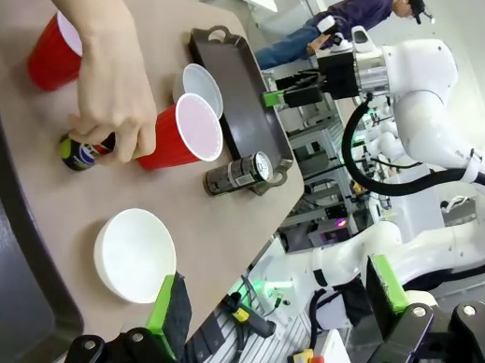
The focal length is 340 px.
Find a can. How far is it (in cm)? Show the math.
Location: (253, 169)
Endpoints: (233, 162), (242, 187)
Size in the image = sqrt((242 - 233)**2 + (187 - 162)**2) = 27 px
True size ~ 4.7 cm
Distance from the camera = focal length * true size / size in the image = 340 * 4.7 / 27 = 59.2 cm
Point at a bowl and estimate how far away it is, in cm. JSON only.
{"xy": [135, 251], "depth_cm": 39.6}
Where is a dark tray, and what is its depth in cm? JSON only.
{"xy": [19, 312], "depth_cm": 25.6}
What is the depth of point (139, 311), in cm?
40.1
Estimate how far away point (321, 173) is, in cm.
200.9
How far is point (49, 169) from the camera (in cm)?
36.1
